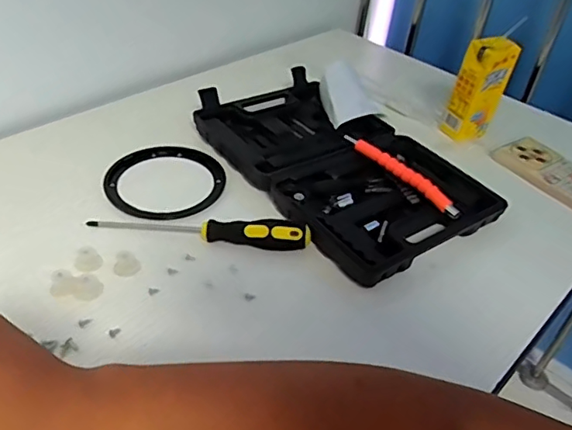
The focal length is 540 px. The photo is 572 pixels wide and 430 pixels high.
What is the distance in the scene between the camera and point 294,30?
126.4 centimetres

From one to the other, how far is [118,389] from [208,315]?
0.217 meters

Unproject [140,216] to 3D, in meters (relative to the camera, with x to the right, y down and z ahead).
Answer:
(-0.155, 0.002, 0.574)

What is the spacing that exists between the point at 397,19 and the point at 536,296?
0.668 m

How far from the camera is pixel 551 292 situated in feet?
2.481

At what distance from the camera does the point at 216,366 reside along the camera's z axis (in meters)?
0.302

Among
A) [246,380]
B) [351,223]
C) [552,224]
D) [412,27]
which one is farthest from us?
[412,27]

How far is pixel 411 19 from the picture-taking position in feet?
3.584

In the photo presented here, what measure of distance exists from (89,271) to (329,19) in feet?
2.880

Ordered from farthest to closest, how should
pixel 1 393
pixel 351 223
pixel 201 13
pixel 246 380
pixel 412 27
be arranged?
1. pixel 201 13
2. pixel 412 27
3. pixel 351 223
4. pixel 246 380
5. pixel 1 393

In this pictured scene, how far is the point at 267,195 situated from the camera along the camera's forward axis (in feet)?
2.024

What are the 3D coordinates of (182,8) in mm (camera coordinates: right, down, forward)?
(-278, -555, 1446)

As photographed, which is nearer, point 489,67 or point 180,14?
point 489,67

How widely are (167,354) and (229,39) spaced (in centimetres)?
108.9

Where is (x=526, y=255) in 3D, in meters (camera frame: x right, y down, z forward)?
(0.329, 0.056, 0.735)

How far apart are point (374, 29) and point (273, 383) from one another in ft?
3.481

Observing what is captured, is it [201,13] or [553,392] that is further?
[201,13]

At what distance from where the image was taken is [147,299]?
0.484 metres

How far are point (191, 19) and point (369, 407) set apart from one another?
4.534 ft

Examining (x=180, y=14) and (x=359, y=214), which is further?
(x=180, y=14)

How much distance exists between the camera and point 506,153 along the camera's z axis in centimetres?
71.6

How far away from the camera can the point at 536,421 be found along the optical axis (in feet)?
1.044

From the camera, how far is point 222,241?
0.543 metres
